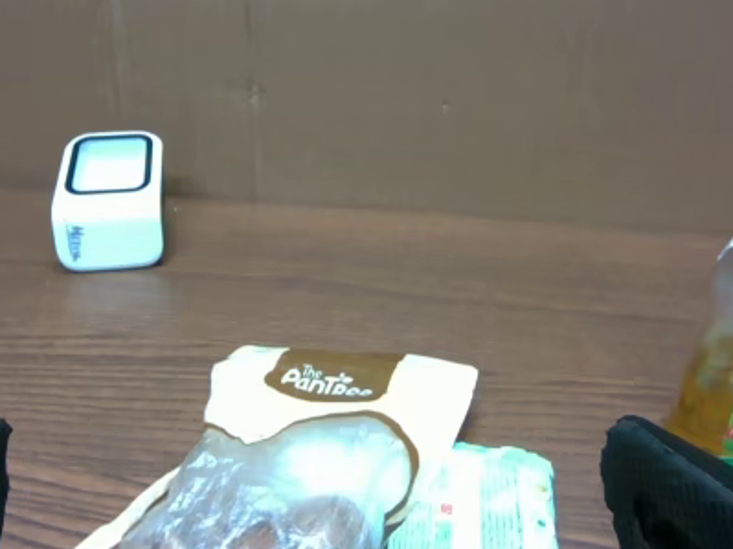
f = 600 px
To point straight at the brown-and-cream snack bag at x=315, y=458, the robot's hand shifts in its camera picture down.
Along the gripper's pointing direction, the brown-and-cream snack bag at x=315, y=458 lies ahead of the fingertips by 0.132 meters.
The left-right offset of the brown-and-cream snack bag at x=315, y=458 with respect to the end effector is 0.003 meters to the left.
